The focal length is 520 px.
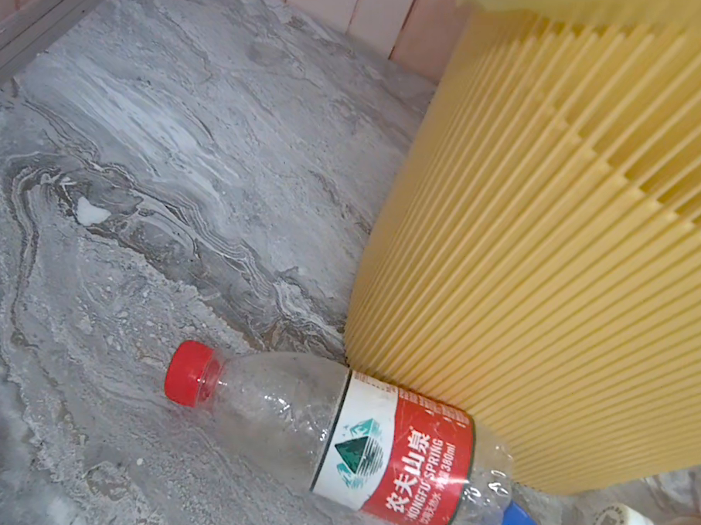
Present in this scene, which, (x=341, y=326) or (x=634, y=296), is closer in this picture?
(x=634, y=296)

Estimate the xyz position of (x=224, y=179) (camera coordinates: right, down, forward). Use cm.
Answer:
(-9.2, -5.4, 37.7)

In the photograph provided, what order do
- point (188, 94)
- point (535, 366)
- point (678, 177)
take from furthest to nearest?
point (188, 94) → point (535, 366) → point (678, 177)

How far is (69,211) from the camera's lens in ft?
1.043

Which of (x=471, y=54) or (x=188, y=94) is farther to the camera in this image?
(x=188, y=94)

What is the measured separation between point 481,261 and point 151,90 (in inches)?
11.94

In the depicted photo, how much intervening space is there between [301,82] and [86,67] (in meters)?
0.172

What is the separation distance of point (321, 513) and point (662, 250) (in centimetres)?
19.9

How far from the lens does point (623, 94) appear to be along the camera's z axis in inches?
5.98

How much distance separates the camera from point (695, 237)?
0.532 ft

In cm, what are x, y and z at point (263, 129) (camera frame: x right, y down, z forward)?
(-7.1, -9.5, 42.0)

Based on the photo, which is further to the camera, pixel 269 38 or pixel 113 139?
pixel 269 38

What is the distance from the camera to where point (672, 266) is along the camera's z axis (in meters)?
0.171

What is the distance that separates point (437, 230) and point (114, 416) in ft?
0.613

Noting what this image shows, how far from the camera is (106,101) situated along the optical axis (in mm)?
379

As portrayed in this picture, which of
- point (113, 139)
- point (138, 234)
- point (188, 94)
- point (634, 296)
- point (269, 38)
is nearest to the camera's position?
point (634, 296)

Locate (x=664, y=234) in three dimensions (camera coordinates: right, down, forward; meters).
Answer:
(0.091, -0.006, 0.164)

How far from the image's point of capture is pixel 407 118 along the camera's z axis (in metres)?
0.492

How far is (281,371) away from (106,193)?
7.00 inches

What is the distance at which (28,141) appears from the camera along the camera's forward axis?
33.6 cm

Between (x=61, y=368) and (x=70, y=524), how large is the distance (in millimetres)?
77

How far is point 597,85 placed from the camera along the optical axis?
0.155 metres

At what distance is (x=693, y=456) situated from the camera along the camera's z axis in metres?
0.257
